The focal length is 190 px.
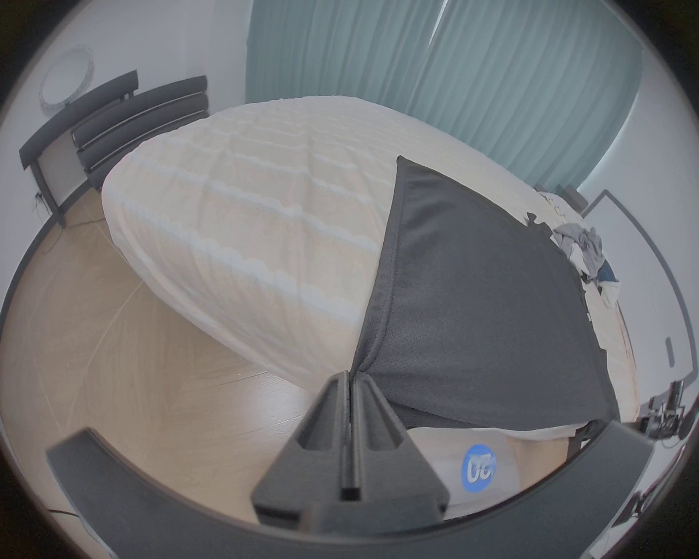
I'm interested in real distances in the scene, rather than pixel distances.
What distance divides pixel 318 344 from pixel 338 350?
0.72 inches

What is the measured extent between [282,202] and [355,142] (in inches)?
11.16

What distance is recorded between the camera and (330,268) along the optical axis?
6.61 inches

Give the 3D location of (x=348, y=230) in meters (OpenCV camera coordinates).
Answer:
(0.000, -0.053, 0.198)

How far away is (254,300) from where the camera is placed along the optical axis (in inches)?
6.27

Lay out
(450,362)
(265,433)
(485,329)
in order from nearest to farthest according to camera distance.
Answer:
(450,362)
(485,329)
(265,433)

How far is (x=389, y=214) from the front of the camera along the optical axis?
0.224m

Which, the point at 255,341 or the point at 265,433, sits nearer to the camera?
the point at 255,341

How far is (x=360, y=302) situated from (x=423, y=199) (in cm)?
19.2

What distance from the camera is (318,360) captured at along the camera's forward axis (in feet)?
0.583

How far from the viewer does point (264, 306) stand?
0.160m

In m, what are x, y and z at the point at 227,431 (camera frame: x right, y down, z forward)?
(-0.312, 0.393, 0.353)

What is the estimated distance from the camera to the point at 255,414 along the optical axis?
0.399 m

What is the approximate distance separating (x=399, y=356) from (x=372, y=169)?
295mm

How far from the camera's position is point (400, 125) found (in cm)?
61.3

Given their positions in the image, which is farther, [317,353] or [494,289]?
[494,289]

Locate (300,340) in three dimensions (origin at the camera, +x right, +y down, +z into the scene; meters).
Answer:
(-0.043, 0.055, 0.164)

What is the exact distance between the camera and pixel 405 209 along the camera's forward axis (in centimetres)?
23.0

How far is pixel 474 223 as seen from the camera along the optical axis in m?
0.256

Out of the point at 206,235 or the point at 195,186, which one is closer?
the point at 206,235

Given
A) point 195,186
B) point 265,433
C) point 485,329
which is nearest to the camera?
point 485,329

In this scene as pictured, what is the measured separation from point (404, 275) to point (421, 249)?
0.145 ft

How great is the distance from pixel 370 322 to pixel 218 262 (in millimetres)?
149
